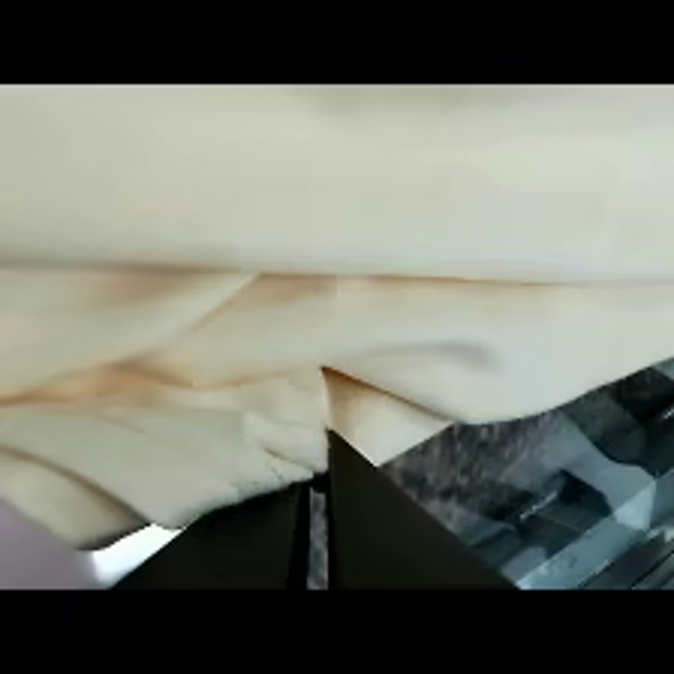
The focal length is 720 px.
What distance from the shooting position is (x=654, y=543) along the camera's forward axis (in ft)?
1.600

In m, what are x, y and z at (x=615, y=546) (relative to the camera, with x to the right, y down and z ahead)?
(0.192, 0.126, 0.461)

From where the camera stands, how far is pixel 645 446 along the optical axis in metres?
0.443

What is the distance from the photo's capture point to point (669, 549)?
0.501 meters

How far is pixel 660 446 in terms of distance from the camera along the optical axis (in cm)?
44.8

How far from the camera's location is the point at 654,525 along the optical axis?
47.6 cm

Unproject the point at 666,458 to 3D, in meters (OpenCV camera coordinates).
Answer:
(0.218, 0.069, 0.448)

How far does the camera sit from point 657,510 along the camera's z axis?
47.0 cm

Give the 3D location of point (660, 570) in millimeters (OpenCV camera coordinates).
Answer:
(237, 152, 495)

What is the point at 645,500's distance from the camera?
1.504ft

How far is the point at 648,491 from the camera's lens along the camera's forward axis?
0.456 meters

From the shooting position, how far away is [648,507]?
463 mm
